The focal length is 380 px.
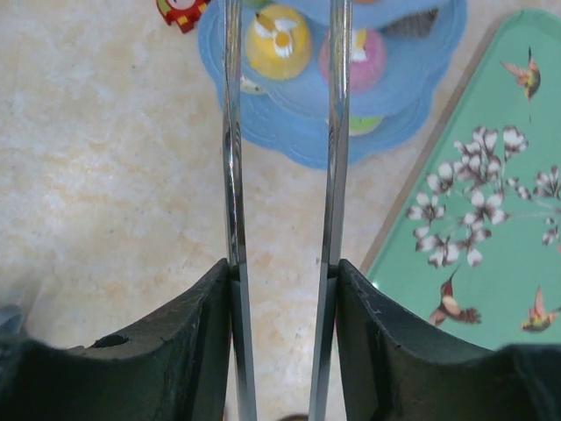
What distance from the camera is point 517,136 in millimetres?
412

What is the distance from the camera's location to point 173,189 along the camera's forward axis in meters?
0.409

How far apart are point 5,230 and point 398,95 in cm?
41.4

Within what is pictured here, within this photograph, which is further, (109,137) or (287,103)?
(109,137)

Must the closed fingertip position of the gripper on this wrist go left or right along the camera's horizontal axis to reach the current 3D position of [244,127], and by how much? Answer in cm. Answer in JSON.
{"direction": "left", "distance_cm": 3.9}

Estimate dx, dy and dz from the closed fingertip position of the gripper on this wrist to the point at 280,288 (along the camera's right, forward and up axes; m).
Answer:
(-0.003, 0.260, -0.062)

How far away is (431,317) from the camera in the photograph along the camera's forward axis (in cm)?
40.7

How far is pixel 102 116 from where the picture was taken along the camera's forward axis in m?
0.409

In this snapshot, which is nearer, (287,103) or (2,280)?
(287,103)

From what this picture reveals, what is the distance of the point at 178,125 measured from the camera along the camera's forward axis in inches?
16.16

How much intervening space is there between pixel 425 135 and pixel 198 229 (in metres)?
0.270

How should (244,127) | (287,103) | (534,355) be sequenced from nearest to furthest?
(534,355), (287,103), (244,127)

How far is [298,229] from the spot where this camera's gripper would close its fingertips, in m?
0.262

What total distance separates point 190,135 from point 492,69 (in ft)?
1.125

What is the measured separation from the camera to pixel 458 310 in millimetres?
407

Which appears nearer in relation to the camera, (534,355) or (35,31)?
(534,355)

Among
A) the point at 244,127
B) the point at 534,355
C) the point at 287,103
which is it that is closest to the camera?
the point at 534,355

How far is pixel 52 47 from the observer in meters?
0.410

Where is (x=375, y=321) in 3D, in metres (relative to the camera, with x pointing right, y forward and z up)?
(0.022, 0.086, -0.025)

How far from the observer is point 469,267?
40.8 centimetres

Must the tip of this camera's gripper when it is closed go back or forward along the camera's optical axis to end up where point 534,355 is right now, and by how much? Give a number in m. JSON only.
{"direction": "back", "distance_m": 0.116}

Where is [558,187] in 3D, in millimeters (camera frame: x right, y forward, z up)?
(315, 412, 26)

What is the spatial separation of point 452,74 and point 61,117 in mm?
429

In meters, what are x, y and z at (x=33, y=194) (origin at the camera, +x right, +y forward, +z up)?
(-0.260, 0.407, 0.017)

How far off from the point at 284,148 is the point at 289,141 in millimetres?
11

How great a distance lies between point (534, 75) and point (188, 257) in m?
0.435

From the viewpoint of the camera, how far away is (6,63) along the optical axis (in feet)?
1.341
